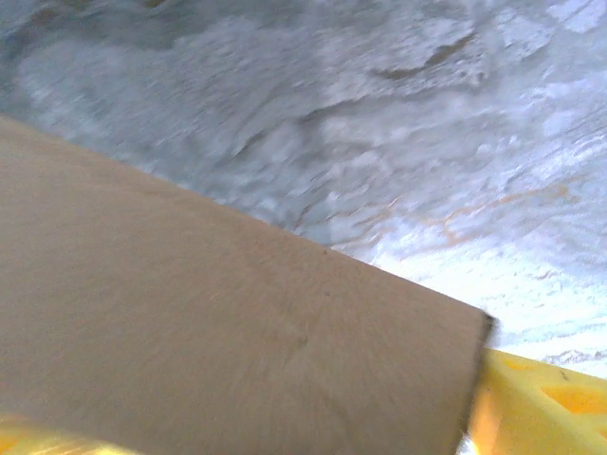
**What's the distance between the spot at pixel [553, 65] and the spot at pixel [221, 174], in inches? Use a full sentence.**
The real-world distance between the spot at pixel [553, 65] and the spot at pixel [221, 174] is approximately 6.2 inches.

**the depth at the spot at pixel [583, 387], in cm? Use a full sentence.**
The camera sees the spot at pixel [583, 387] at a depth of 7.1 centimetres.

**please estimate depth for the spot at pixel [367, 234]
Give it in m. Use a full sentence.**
In this image, the depth of the spot at pixel [367, 234] is roughly 0.202 metres.

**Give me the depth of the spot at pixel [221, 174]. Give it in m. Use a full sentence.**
The range from the camera to the spot at pixel [221, 174] is 0.204 metres.

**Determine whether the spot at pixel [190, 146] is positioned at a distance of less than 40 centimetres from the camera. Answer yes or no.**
Yes

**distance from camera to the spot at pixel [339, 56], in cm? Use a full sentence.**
Relative to the camera, the spot at pixel [339, 56] sits at a depth of 15.4 centimetres.

